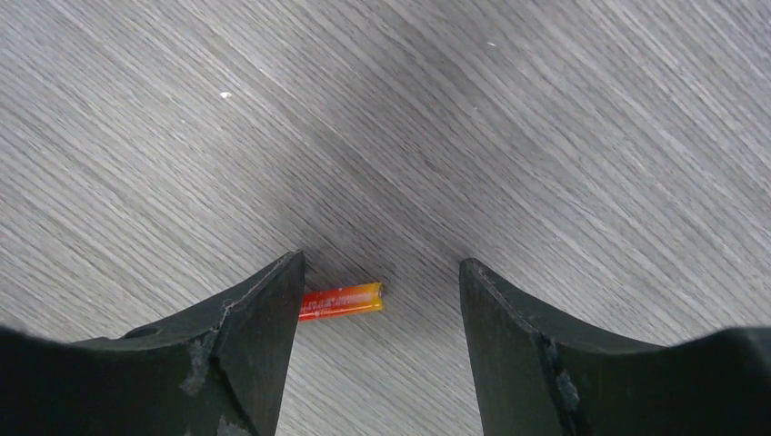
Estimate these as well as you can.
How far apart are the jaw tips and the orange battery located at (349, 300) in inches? The distance separating the orange battery located at (349, 300) from the fingertips is 0.7 inches.
